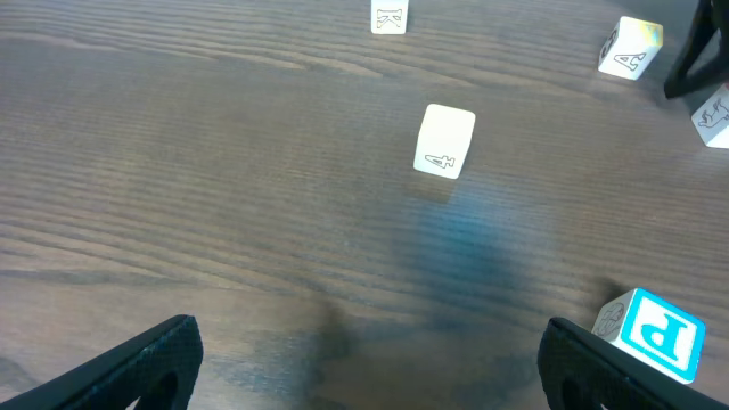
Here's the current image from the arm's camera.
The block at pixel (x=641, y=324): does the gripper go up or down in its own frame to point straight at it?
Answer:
down
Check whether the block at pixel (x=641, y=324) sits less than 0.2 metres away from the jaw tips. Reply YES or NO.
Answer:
YES
